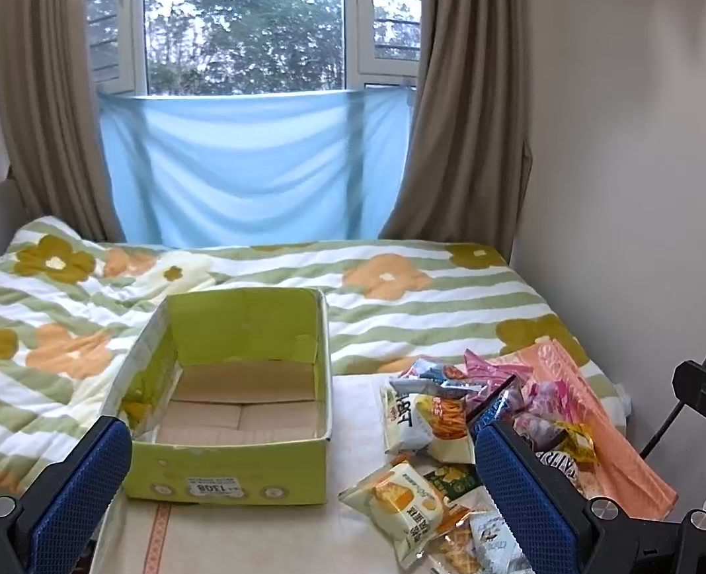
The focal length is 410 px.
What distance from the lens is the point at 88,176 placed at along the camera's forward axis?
52.58 inches

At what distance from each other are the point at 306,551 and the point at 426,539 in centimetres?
13.5

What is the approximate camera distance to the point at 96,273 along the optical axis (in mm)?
1265

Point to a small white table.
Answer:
(253, 569)

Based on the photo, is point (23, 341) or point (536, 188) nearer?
point (23, 341)

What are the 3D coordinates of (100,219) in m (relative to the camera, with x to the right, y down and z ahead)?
(-1.024, -0.294, 1.423)

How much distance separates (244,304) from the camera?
0.653 m

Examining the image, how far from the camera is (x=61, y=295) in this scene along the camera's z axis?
1072 millimetres

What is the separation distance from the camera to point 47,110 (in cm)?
116.5

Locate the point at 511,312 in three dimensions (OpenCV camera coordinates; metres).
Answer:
(0.509, 0.076, 1.232)

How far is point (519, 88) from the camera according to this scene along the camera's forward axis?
1.464 m

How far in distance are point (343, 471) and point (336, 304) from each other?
2.610 ft

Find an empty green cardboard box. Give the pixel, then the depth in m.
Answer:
(238, 483), 0.394 m

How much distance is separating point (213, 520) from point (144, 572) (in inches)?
4.38

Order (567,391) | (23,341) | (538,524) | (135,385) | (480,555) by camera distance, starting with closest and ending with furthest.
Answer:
(538,524) → (480,555) → (135,385) → (567,391) → (23,341)

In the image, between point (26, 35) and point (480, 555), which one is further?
point (26, 35)

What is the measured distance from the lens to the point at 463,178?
1.677 metres

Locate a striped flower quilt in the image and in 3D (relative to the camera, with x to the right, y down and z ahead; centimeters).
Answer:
(371,297), at (6.1, 3.2, 131.6)

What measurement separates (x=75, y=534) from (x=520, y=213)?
1.849 metres

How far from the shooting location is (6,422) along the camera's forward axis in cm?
64.1

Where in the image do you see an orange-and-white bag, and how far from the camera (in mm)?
(405,506), 392 mm
